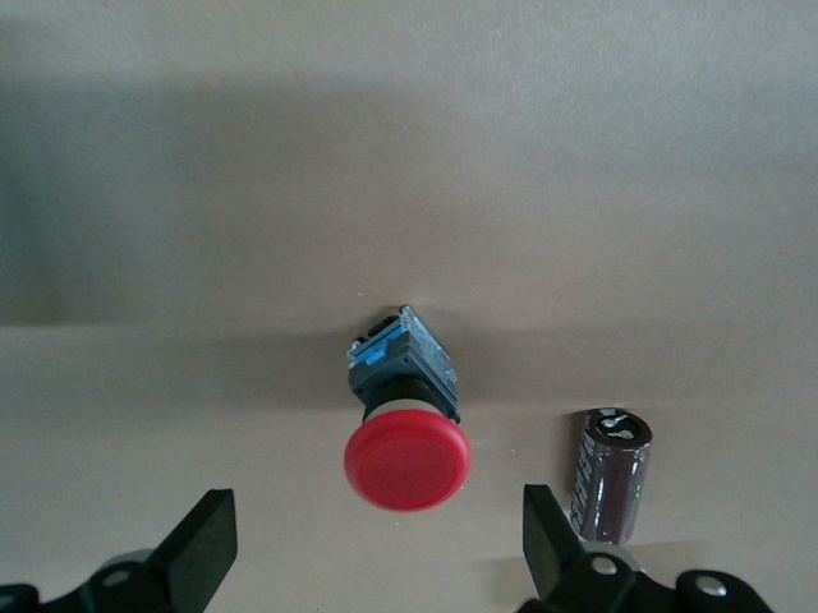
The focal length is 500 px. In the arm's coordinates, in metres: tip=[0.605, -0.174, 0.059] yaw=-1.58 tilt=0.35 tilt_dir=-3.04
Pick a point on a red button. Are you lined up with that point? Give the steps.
Red button: pixel (407, 460)
Going straight down, the gripper lands at: (381, 499)
Error right in the picture ≈ 0.009 m
Error up in the picture ≈ 0.025 m
Picture right, in the arm's axes = (cos(yaw), sin(yaw)) = (cos(-1.58), sin(-1.58)) = (-0.009, -1.000)
Picture up, in the arm's axes = (-sin(yaw), cos(yaw)) = (1.000, -0.009)
Move = error right × picture right + error up × picture up = 0.009 × (-0.009, -1.000) + 0.025 × (1.000, -0.009) = (0.025, -0.009) m
Goal = tip + move = (0.605, -0.174) + (0.025, -0.009) = (0.630, -0.183) m
Distance to move = √(0.025² + (-0.009)²) = 0.027 m
Lined up (within 0.02 m)? 0.027 ≥ 0.02, so no
